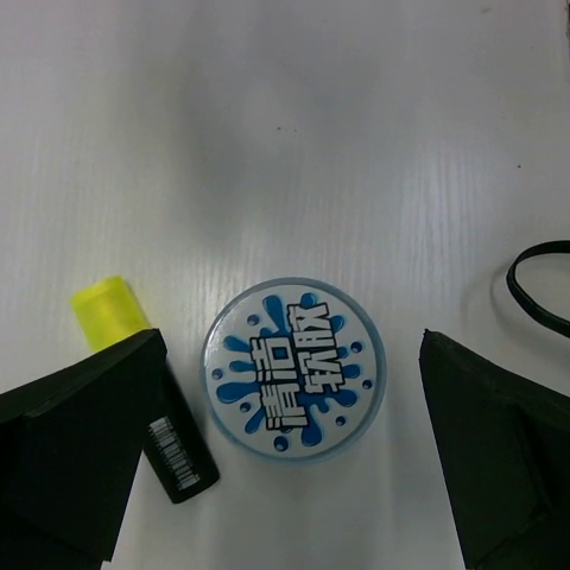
### Is the separation between the round blue-and-white patterned disc at column 295, row 371 and the tool tip below 2.6 cm? (Y/N)
Y

